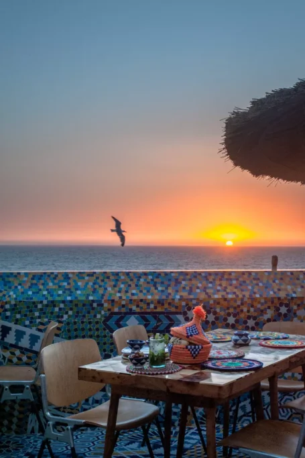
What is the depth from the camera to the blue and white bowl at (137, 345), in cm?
302.3
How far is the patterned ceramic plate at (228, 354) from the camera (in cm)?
303.3
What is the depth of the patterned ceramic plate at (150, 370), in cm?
268.0
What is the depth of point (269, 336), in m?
3.742
